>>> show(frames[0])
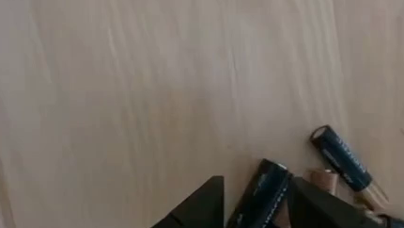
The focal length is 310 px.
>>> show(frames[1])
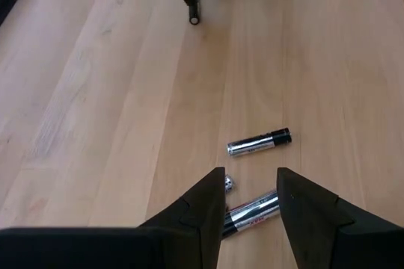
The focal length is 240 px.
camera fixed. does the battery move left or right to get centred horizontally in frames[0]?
Left
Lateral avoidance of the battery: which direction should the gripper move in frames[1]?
Left
